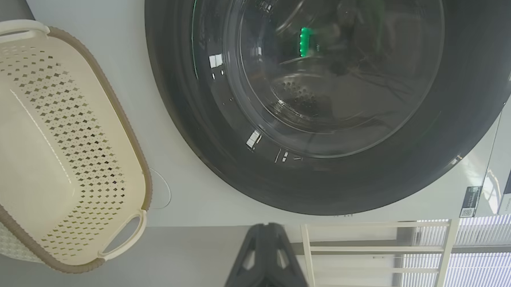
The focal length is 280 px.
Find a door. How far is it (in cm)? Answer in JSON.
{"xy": [183, 125], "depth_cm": 41.1}
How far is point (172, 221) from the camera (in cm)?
59.4
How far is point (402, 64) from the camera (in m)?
0.376
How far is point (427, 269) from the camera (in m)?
1.600
